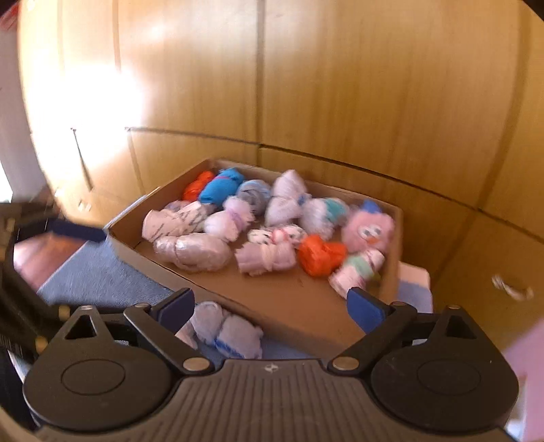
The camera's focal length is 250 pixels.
Pixel (x=406, y=116) has a depth from the camera of 25cm.
Pixel (x=210, y=111) has a depth from the camera of 37cm.
Pixel (x=186, y=98) has a depth from the camera of 37cm.
Pixel (x=63, y=177) has a depth from the camera of 84cm.
Pixel (x=245, y=54) has a depth from the camera of 28cm.
Pixel (x=265, y=32) has a depth from the camera of 25cm.
The camera sees pixel (x=231, y=121) at a depth of 36cm.
The distance separating pixel (x=245, y=54) and pixel (x=231, y=121) is roughly 11cm.
